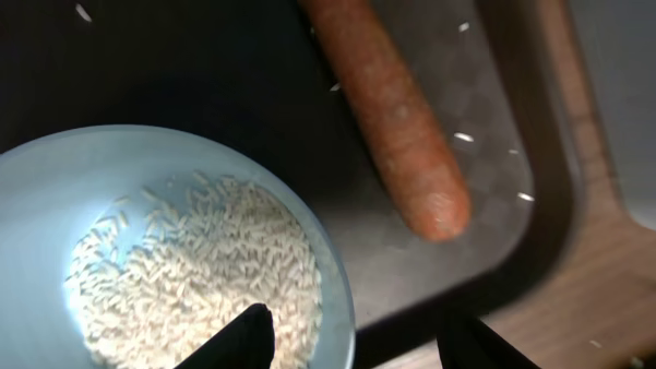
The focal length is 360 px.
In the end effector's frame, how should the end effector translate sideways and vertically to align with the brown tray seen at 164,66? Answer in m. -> 0.069 m to the left, then 0.058 m up
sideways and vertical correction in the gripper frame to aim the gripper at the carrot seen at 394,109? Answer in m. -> 0.015 m to the right, then 0.047 m up
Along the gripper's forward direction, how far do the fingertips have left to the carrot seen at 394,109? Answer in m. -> Approximately 0.047 m
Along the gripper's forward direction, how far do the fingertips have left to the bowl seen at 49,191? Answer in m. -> Approximately 0.030 m
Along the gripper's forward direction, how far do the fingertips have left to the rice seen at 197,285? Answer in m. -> Approximately 0.035 m
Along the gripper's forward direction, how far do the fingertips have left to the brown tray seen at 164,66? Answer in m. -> Approximately 0.067 m
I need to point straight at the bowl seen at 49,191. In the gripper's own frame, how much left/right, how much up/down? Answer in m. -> 0.095 m to the left, then 0.025 m up
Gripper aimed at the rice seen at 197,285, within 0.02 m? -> No
